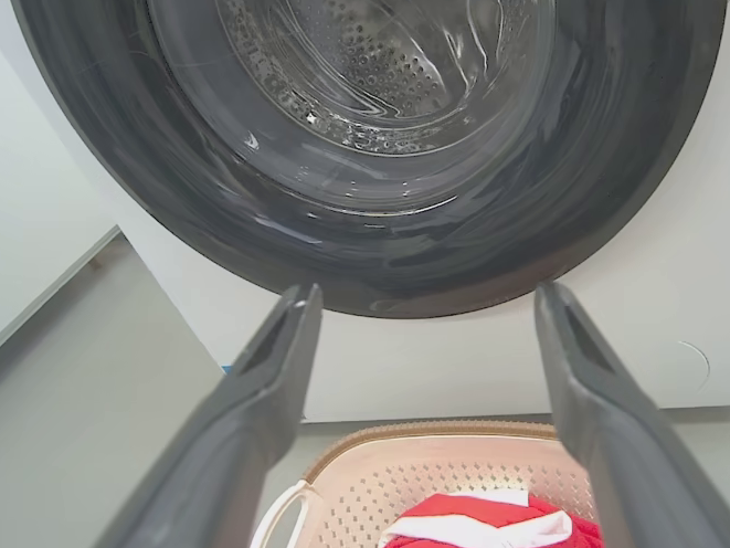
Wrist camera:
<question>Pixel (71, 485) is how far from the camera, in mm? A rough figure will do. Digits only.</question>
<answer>880</answer>
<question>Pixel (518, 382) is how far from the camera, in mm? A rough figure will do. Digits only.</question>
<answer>583</answer>
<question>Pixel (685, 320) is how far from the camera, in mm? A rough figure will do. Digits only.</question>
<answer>487</answer>
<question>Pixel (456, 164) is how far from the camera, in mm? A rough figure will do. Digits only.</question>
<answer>463</answer>
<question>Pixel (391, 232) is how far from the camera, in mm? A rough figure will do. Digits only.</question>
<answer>487</answer>
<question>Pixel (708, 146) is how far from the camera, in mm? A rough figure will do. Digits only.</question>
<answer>390</answer>
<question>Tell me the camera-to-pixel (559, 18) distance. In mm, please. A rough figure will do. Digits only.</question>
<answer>368</answer>
